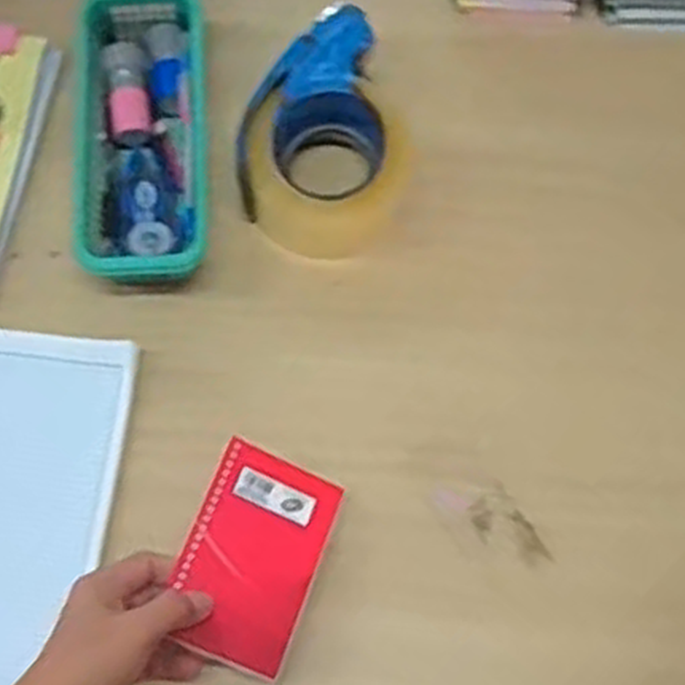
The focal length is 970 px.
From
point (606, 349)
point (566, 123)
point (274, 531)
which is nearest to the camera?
point (274, 531)

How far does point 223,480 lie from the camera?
588mm

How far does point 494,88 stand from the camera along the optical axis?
2.565ft

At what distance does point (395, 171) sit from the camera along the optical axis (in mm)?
710

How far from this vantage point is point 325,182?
73.8 centimetres

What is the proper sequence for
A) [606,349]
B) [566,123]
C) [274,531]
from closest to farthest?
[274,531], [606,349], [566,123]

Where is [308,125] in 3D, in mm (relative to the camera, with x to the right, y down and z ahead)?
(-25, -150, 713)

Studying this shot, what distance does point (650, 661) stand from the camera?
58.9 cm

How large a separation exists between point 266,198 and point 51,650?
354 millimetres

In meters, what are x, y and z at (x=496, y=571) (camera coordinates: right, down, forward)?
(0.099, 0.148, 0.619)

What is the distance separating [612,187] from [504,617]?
1.128ft

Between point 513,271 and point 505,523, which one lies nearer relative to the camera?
point 505,523

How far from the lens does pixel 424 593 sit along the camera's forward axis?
60.9 centimetres

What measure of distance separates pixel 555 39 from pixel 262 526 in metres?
0.463

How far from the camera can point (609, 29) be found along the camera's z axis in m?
0.814

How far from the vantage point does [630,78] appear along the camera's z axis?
2.657ft

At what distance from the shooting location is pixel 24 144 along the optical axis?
74.1 centimetres

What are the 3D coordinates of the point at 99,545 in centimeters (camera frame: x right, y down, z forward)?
(-15.7, 13.2, 60.9)

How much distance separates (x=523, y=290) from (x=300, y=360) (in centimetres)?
16.2

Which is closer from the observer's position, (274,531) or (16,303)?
(274,531)

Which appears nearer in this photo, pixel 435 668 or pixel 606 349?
pixel 435 668

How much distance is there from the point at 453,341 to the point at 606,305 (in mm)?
112

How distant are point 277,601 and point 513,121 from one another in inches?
16.22
